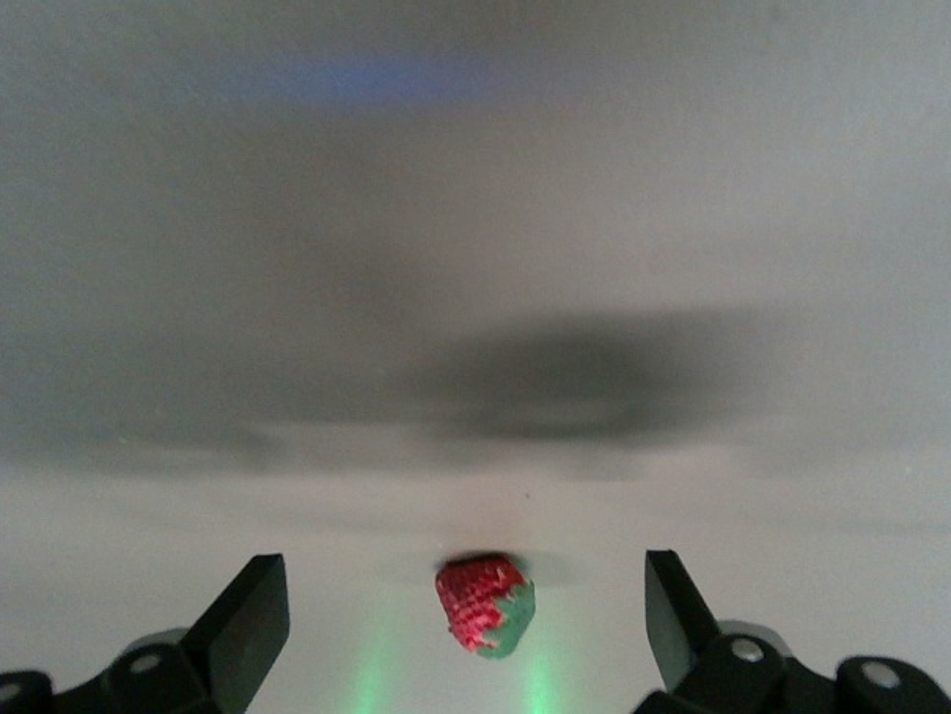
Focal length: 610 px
- Is the gripper going to be short of the small red strawberry even after moving 2 cm in the direction it points?
- Yes
